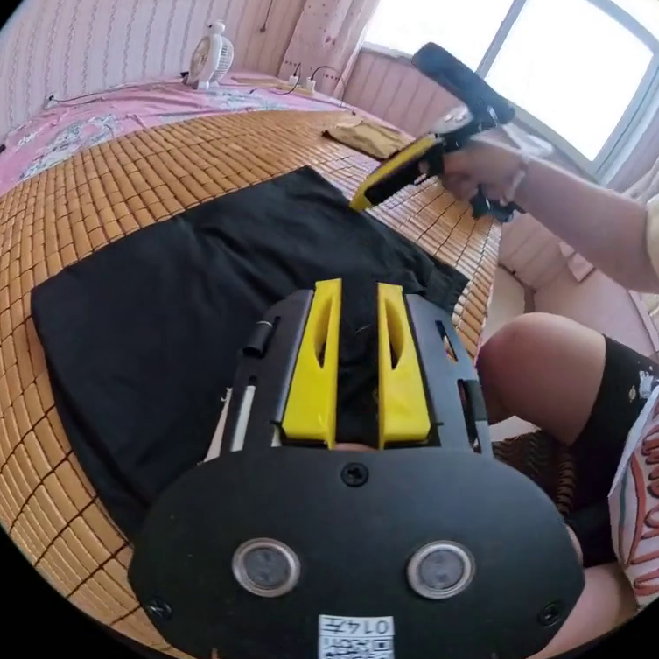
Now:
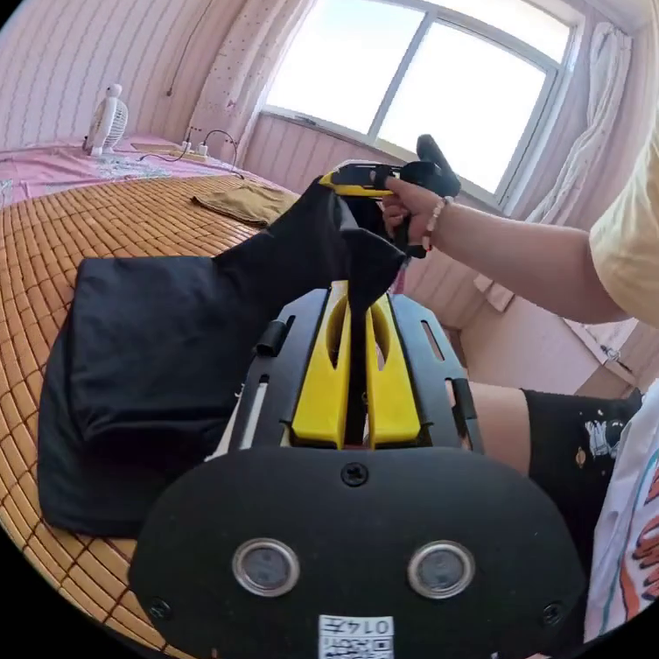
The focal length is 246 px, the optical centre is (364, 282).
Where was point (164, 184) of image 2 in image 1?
[288, 116]
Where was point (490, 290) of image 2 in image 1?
[572, 257]
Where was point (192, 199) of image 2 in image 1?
[324, 133]
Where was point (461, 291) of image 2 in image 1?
[544, 253]
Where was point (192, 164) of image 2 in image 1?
[302, 98]
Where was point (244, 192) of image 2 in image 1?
[365, 129]
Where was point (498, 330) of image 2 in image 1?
[573, 297]
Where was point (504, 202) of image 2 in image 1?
[601, 173]
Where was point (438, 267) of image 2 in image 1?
[528, 224]
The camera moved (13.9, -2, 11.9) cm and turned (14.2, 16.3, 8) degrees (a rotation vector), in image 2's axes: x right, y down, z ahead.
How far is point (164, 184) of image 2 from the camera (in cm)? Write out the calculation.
Match in image 1: (288, 116)
Lens distortion: too large to triangulate
Estimated depth ≈ 70.2 cm
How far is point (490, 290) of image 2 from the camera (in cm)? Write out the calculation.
Match in image 1: (572, 257)
Lens distortion: too large to triangulate
Estimated depth ≈ 183.4 cm
